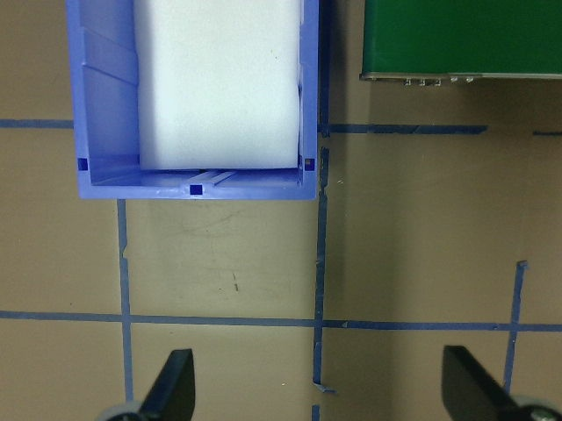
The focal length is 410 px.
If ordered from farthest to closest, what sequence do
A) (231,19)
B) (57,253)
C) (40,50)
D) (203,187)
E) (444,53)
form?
(57,253) → (40,50) → (231,19) → (444,53) → (203,187)

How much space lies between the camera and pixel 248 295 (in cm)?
49.9

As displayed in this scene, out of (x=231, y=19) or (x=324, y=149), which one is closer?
(x=231, y=19)

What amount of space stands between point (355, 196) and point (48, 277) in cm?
39.0

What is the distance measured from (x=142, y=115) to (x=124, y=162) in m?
0.063

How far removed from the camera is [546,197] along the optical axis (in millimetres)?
468

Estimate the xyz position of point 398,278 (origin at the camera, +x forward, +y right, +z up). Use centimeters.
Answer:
(49.0, 13.7, -8.1)

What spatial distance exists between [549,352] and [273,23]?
50.6 cm

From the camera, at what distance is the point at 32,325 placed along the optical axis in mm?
516

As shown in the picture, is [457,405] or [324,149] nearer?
[457,405]

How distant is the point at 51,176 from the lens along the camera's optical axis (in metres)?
0.483

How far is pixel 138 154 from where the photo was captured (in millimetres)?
436

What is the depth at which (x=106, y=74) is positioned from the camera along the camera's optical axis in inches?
14.44

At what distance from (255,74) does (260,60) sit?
1.4 centimetres

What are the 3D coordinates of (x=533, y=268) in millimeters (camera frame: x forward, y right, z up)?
(482, 296, -69)

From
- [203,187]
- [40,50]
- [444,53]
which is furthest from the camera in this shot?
[40,50]

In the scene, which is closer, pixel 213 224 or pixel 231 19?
pixel 231 19

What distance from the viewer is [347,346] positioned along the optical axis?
1.659 feet

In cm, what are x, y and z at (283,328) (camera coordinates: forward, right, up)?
(50.5, -0.1, -14.6)

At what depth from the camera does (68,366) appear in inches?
20.61

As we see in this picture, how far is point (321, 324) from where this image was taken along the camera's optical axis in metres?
0.502

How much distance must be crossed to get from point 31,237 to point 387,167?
1.436 ft

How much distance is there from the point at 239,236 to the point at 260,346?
14.3 centimetres
